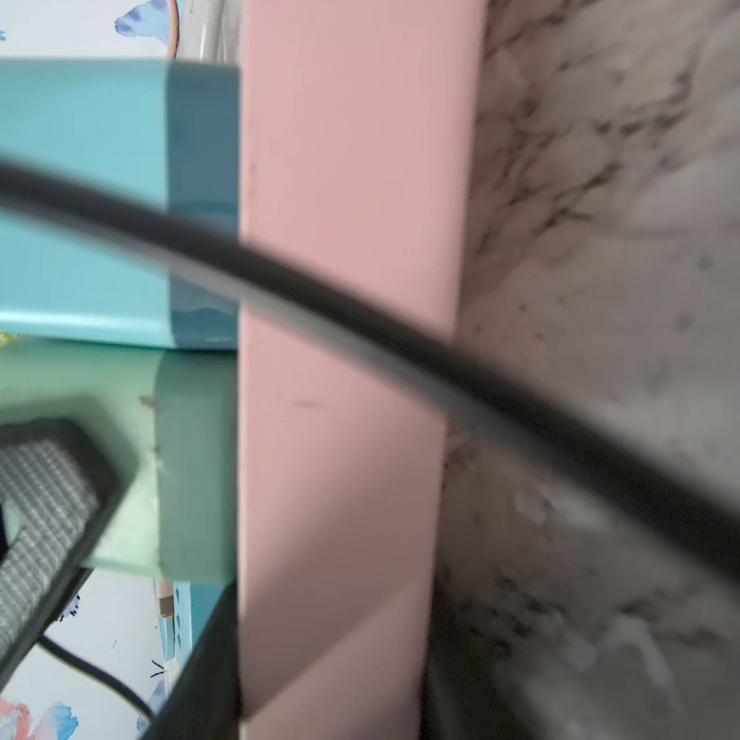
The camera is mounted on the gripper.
wrist camera vertical offset from the gripper's centerline to the teal charger
I need it in centimetres. Use a full sentence.
In gripper coordinates, the vertical delta from the gripper's pointing axis to the teal charger is 8.3 centimeters up.
In the left-right direction, how far is the teal charger from the fingers? I need it in centimetres. Use a full sentence.
The lateral offset of the teal charger from the gripper fingertips is 2.6 centimeters to the left.
